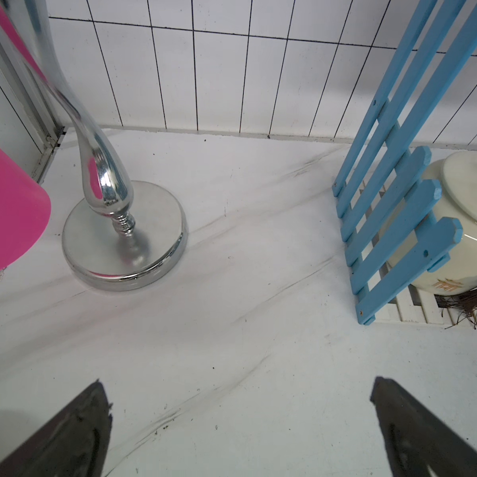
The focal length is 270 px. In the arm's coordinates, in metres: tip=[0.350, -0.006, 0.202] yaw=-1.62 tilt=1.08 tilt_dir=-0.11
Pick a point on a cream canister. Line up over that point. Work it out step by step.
Cream canister: at (473, 243)
Spot straight below the gripper: (212, 419)
Offset right in the picture: about 0.213 m
Offset up in the picture: about 0.116 m
Picture right, in the arm's axes = (cos(yaw), sin(yaw)) = (cos(-1.62), sin(-1.62)) = (-0.049, -0.999)
Picture up, in the arm's axes = (-sin(yaw), cos(yaw)) = (0.999, -0.049)
Move = offset right * picture right + offset up * picture up = 0.213 * (-0.049, -0.999) + 0.116 * (0.999, -0.049) = (0.105, -0.218) m
Goal = tip + move = (0.350, -0.006) + (0.105, -0.218) = (0.455, -0.224) m
Distance to move = sqrt(0.105^2 + (-0.218)^2) = 0.242 m
Lined up to begin with (within 0.02 m)? 0.242 >= 0.02, so no
